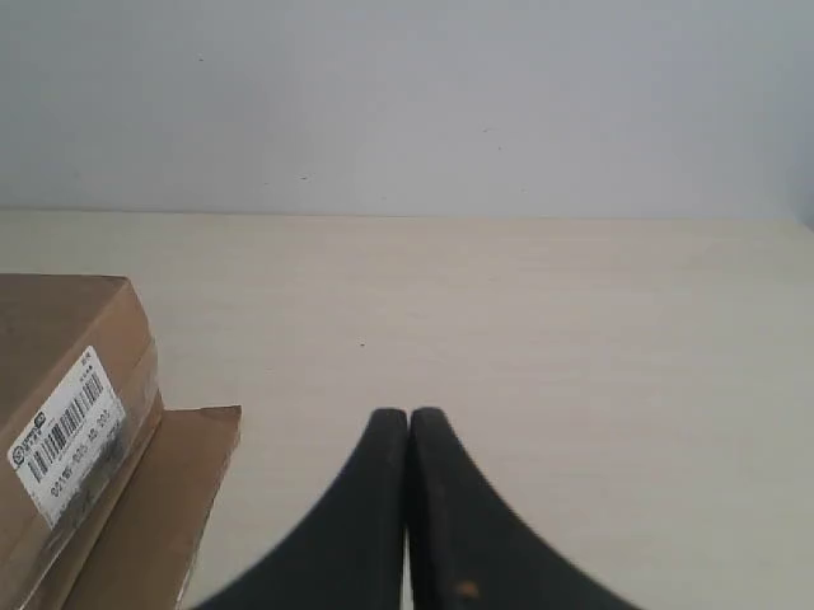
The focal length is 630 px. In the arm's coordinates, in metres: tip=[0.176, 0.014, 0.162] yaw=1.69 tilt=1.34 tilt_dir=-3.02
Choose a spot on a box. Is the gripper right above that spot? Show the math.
Box: pixel (78, 352)
Spot straight below the gripper: below the picture
Offset right in the picture ≈ -0.157 m
Offset up in the picture ≈ 0.156 m
Picture right, in the arm's axes = (cos(yaw), sin(yaw)) = (cos(1.69), sin(1.69)) = (-0.119, 0.993)
Picture up, in the arm's axes = (-sin(yaw), cos(yaw)) = (-0.993, -0.119)
Move = offset right × picture right + offset up × picture up = -0.157 × (-0.119, 0.993) + 0.156 × (-0.993, -0.119) = (-0.136, -0.174) m
Goal = tip + move = (0.176, 0.014) + (-0.136, -0.174) = (0.040, -0.160) m
Distance to move = √((-0.136)² + (-0.174)²) = 0.221 m
Lined up (within 0.02 m)? 0.221 ≥ 0.02, so no
